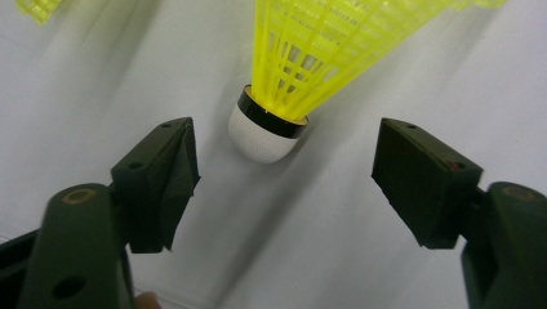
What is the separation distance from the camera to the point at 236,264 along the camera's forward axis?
0.13 m

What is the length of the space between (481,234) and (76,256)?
0.09 m

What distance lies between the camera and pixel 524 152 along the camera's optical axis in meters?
0.14

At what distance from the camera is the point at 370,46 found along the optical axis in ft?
0.26

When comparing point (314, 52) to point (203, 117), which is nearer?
point (314, 52)

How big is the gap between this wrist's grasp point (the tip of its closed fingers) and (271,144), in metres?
0.01

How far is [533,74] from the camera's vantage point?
130 mm

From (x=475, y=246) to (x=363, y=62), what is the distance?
0.06m

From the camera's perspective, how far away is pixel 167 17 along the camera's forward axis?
0.11m

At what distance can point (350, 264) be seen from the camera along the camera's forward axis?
142 mm

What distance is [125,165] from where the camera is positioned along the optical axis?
6.8 centimetres

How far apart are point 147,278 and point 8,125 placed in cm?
8.5

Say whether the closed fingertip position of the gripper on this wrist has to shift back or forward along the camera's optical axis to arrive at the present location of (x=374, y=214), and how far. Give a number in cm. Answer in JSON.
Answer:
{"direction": "forward", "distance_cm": 2.9}

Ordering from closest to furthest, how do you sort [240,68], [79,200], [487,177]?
[79,200]
[240,68]
[487,177]

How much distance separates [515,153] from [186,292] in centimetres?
17.6

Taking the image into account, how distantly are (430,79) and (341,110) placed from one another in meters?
0.04

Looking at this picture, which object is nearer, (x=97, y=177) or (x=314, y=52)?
(x=314, y=52)

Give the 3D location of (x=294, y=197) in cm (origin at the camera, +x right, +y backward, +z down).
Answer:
(1.0, -12.9, 2.0)

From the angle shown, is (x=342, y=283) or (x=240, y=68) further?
(x=342, y=283)

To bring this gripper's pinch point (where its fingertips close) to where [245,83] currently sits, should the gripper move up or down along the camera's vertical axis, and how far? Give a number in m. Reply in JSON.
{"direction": "up", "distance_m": 0.025}

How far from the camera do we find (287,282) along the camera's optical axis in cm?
13.9

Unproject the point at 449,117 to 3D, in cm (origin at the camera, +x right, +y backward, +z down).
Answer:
(8.2, -13.0, -1.7)

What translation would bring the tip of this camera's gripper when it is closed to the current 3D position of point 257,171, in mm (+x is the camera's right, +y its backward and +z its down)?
(-12, -17, 12)

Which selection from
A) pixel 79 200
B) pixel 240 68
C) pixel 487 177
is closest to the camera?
pixel 79 200

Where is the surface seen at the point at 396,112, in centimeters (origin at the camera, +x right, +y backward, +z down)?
(5.5, -12.6, -1.9)

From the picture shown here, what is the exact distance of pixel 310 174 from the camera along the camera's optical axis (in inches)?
5.03

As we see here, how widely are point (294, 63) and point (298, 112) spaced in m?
0.02
